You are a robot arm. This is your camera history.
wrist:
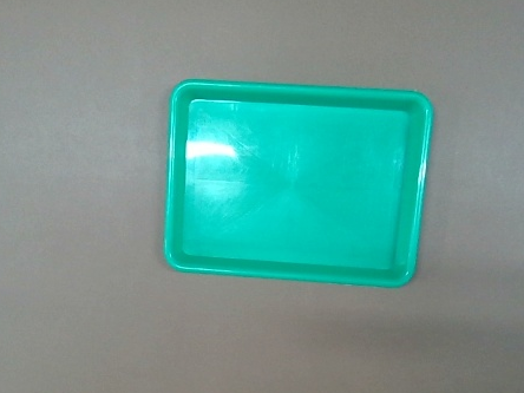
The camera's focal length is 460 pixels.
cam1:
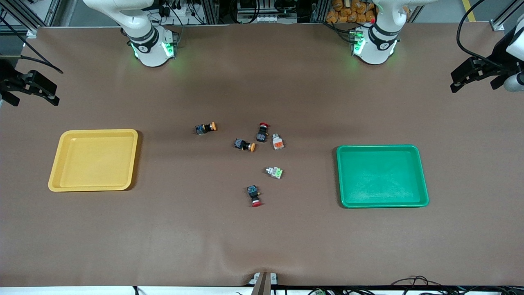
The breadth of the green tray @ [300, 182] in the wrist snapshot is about 13 inches.
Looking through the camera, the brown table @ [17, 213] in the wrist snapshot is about 26 inches away.
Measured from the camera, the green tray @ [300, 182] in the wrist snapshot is 24 inches away.
